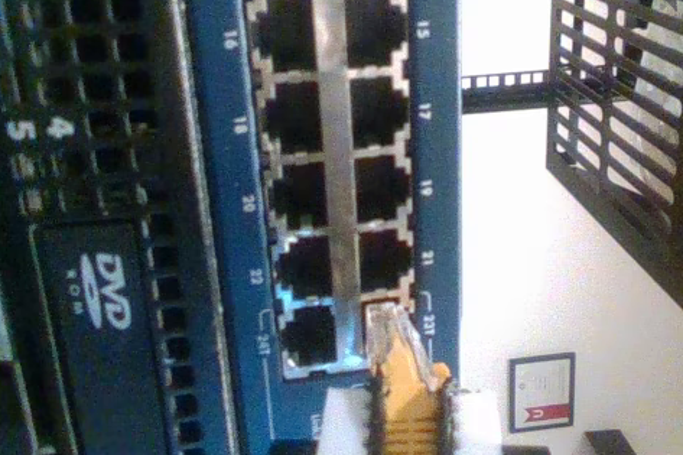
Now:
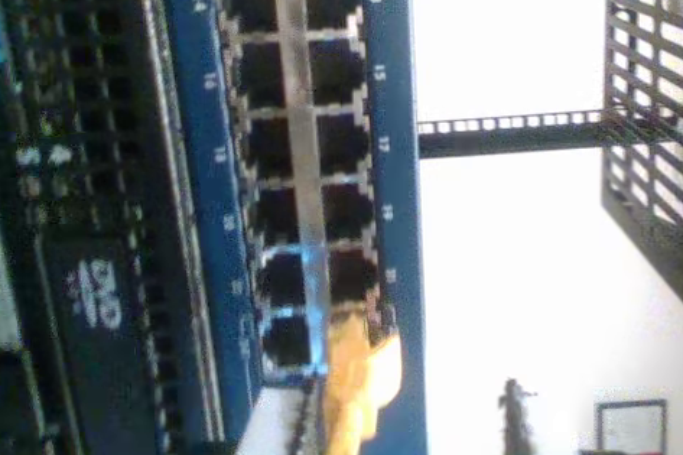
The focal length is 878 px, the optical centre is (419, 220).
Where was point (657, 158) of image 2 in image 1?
[612, 120]
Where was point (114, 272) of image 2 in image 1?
[123, 265]
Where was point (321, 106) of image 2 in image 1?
[356, 68]
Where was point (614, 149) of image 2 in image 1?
[560, 110]
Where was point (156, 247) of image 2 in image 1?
[173, 234]
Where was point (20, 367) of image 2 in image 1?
[11, 381]
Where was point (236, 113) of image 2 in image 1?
[258, 77]
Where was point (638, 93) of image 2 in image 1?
[589, 52]
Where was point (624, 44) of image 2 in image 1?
[572, 2]
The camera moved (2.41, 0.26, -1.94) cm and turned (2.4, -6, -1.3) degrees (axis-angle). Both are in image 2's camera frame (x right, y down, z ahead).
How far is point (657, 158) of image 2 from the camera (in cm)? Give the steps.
Same point in image 1: (612, 120)
Lens distortion: small
With the camera's turn undone = (612, 120) rotated by (-2.4, 6, 1.3) degrees = (712, 160)
Shift in x = 712 - 657 = 55 px
Pixels from centre = 712 - 419 = 293 px
Depth = (focal length * move right - pixels from centre * move ahead) / shift = (878 * 2.41 - 293 * (-1.94)) / 55 = (2115.98 - (-568.42)) / 55 = 2684.4 / 55 = 48.8 cm
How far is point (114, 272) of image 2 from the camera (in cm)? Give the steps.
Same point in image 1: (123, 265)
Lens distortion: small
With the camera's turn undone = (123, 265) rotated by (-2.4, 6, 1.3) degrees = (220, 295)
Shift in x = 220 - 114 = 106 px
Pixels from centre = 220 - 419 = -199 px
Depth = (focal length * move right - pixels from centre * move ahead) / shift = (878 * 2.41 - (-199) * (-1.94)) / 106 = (2115.98 - 386.06) / 106 = 1729.92 / 106 = 16.3 cm
